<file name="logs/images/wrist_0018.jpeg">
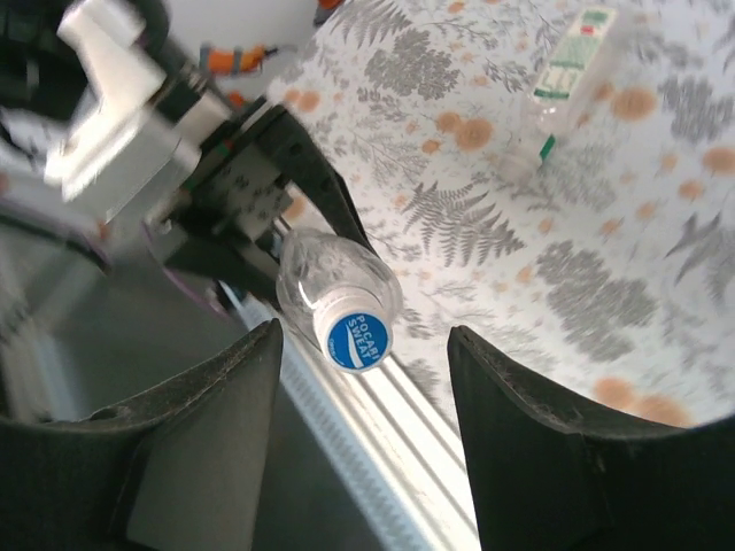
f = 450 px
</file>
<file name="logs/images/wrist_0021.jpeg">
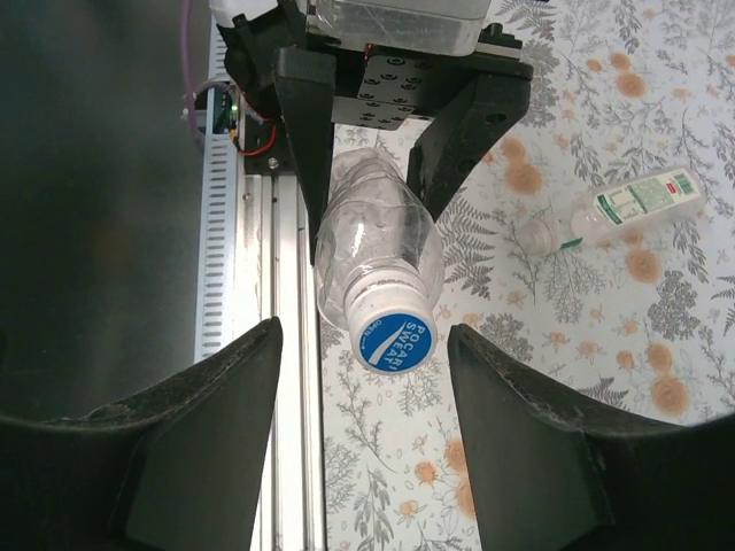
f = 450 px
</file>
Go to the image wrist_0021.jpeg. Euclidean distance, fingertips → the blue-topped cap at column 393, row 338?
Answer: about 10 mm
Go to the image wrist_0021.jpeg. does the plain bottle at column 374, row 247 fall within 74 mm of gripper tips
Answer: yes
